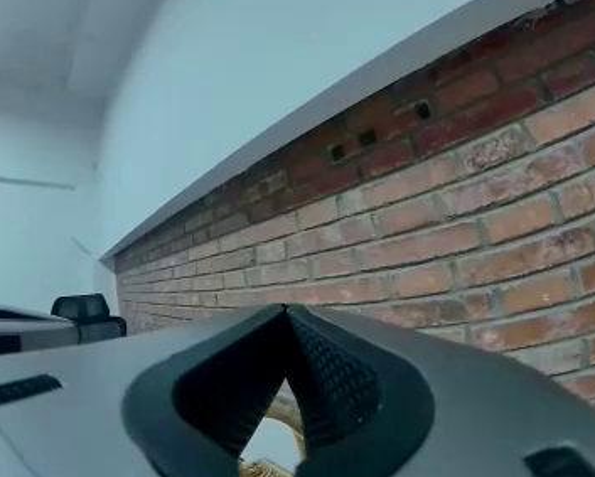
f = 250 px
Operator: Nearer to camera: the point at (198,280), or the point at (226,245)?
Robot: point at (226,245)
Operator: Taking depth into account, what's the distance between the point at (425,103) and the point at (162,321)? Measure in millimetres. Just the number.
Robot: 1384
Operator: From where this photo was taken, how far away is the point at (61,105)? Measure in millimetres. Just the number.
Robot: 1791
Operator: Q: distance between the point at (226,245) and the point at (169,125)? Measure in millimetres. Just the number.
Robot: 478
